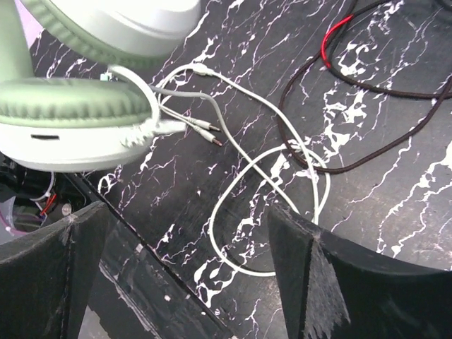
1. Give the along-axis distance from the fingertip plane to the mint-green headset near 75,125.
1.6 in
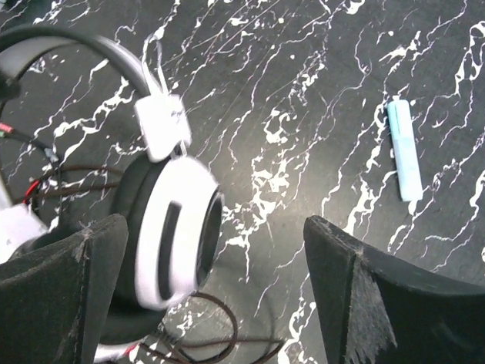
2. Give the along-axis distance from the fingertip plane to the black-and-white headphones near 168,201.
1.0 in
